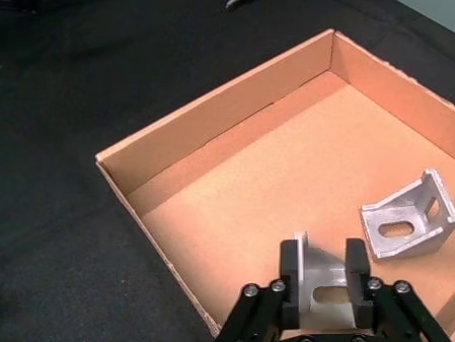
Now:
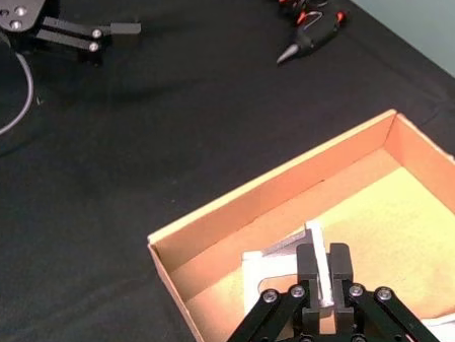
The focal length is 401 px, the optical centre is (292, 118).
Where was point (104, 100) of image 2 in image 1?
[60, 60]
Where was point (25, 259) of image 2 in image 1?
out of view
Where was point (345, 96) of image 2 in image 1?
[293, 31]
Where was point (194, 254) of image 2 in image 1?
[148, 175]
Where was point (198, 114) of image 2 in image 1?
[151, 61]
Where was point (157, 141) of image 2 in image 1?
[112, 88]
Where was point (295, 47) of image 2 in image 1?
out of view
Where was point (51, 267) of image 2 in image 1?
[16, 201]
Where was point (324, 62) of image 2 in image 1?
[273, 3]
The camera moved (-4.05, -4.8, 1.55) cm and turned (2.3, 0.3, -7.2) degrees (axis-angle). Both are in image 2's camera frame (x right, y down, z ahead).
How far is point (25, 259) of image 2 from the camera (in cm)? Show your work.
Same point in image 1: out of view, so can't triangulate
Depth by eye ≈ 23.9 cm
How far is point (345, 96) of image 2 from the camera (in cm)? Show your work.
Same point in image 1: (293, 31)
Lens distortion: small
Without the rotation = (293, 31) rotated by (-2.3, -0.3, 7.2) degrees = (301, 48)
Parallax in y = 48 − 96 = -48 px
Pixels from centre = 48 − 118 = -70 px
Depth = (focal length × move down − pixels from centre × move ahead) ÷ parallax = (401 × (-4.8) − (-70) × 1.55) ÷ (-48) = (-1924.8 − (-108.5)) ÷ (-48) = -1816.3 ÷ (-48) = 37.8 cm
